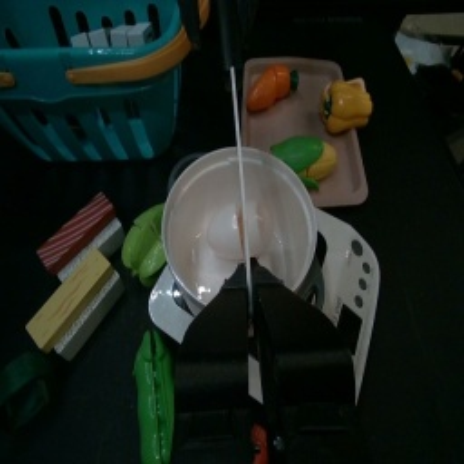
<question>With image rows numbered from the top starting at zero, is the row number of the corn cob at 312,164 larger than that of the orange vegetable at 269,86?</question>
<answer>Yes</answer>
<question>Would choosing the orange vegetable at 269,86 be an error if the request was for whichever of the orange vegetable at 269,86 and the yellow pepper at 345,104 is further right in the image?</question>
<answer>Yes</answer>
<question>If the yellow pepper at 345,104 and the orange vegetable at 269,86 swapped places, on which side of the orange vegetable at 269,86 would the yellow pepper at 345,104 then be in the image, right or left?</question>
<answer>Left</answer>
